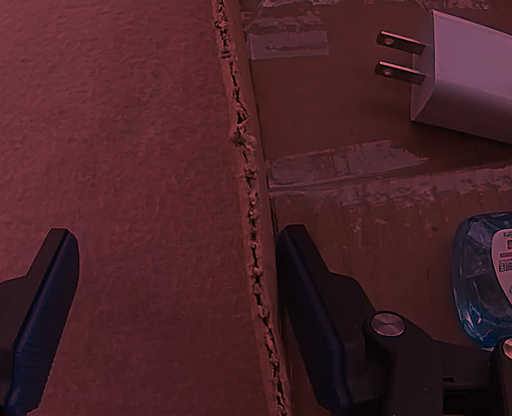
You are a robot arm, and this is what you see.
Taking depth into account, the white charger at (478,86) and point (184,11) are 109 mm apart.
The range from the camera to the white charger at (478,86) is 130 mm.
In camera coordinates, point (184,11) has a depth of 161 mm.
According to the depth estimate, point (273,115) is 147 mm from the camera.
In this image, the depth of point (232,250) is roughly 137 mm.
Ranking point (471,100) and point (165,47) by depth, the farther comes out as point (165,47).
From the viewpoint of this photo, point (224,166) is 144 mm away.
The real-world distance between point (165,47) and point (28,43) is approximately 55 mm.
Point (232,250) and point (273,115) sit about 45 mm from each other.
